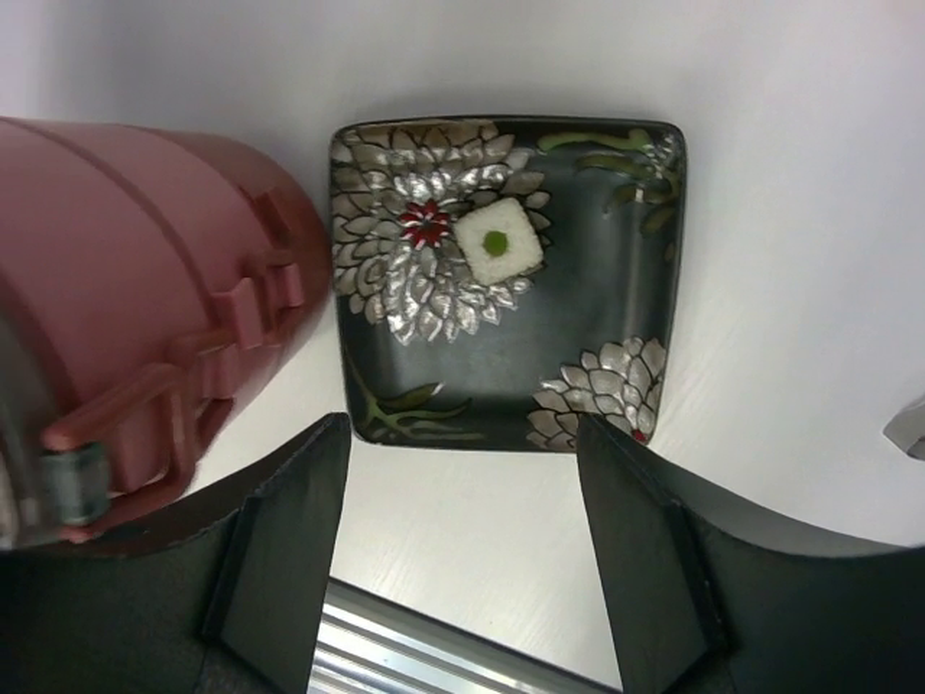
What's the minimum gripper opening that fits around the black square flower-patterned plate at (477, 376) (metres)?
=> 0.195 m
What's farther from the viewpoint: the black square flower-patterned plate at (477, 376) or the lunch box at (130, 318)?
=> the black square flower-patterned plate
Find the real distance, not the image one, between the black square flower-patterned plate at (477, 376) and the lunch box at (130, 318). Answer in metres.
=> 0.226 m
